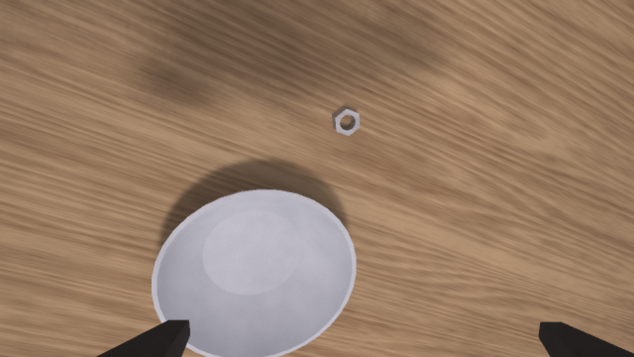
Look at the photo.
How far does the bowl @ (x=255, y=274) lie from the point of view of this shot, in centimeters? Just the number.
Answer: 32.7
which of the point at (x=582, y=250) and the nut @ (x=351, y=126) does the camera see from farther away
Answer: point at (x=582, y=250)
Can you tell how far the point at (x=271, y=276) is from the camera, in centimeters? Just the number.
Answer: 33.1
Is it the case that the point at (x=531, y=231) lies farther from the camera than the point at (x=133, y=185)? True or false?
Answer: true
